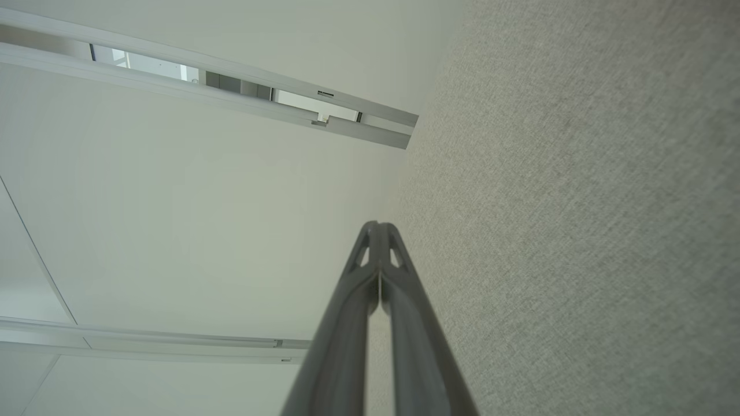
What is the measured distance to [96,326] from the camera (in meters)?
0.97

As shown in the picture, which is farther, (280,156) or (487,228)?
(280,156)

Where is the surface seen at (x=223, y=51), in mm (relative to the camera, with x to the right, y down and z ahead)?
(-285, -309, 551)

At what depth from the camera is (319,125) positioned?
65.8cm

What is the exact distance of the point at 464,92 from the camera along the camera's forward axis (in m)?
0.28

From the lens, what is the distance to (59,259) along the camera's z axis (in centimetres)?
80.5

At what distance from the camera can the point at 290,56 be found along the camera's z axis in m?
0.57

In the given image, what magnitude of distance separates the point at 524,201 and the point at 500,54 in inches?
5.38

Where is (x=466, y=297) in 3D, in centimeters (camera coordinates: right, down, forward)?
(7.6, 6.9, 21.8)

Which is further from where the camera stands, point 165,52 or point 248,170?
point 248,170

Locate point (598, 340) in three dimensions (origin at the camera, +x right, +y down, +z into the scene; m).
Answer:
(0.107, 0.061, 0.127)

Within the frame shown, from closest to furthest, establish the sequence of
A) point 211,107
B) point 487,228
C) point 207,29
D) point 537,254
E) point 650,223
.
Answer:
point 650,223
point 537,254
point 487,228
point 207,29
point 211,107

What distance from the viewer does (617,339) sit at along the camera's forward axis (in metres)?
0.12

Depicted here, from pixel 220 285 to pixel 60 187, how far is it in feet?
1.61

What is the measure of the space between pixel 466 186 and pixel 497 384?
14.6 centimetres

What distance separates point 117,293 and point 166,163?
22.08 inches

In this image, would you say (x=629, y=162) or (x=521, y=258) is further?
(x=521, y=258)

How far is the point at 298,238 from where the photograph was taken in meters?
0.86

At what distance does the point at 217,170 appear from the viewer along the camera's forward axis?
0.70 meters

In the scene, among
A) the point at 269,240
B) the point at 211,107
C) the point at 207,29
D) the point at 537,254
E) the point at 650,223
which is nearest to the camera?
the point at 650,223

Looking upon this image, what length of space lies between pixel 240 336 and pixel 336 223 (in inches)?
26.32

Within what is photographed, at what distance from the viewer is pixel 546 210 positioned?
0.16m

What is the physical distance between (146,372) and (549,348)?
1.39 m
